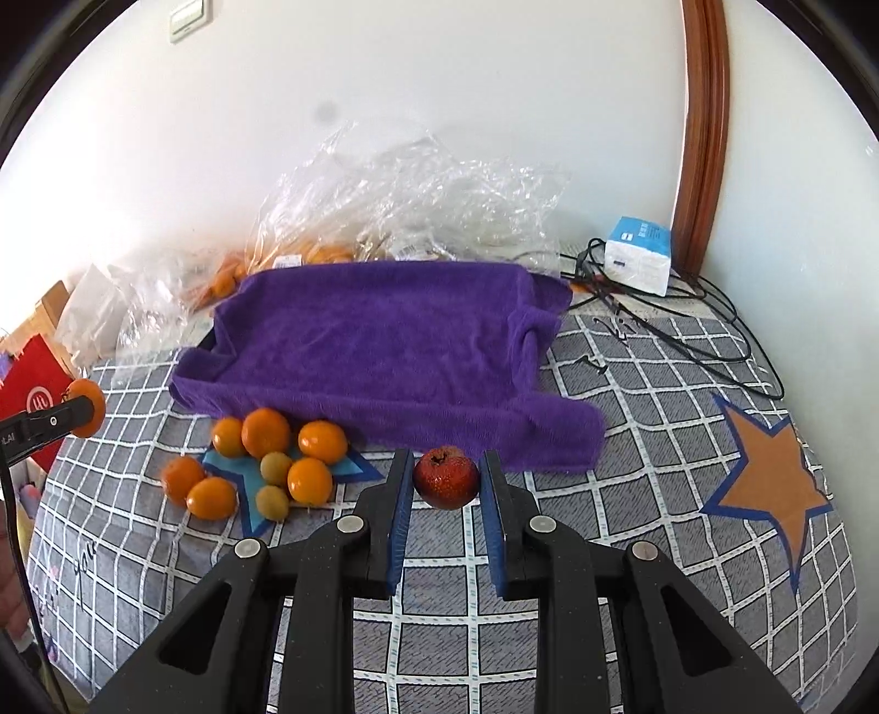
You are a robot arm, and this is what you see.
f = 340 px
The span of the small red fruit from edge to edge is 2.2 centimetres.
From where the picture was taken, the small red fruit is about 10.6 centimetres away.
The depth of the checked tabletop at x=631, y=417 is 22.4 centimetres.
